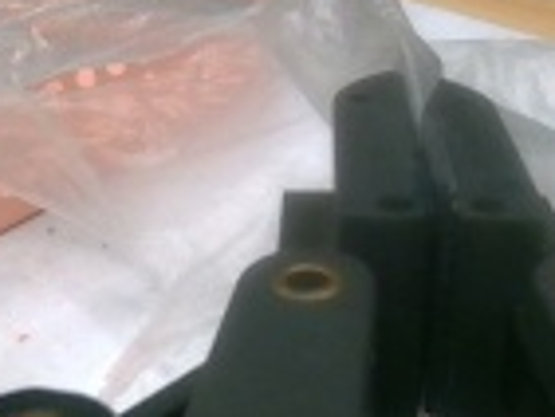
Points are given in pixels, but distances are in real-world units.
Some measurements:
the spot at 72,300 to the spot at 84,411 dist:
0.27 metres
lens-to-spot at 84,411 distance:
0.06 metres
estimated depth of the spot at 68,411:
0.06 metres
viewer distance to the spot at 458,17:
0.52 metres
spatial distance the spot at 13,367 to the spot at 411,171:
0.24 metres
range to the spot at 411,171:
0.09 metres
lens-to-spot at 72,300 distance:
0.33 metres
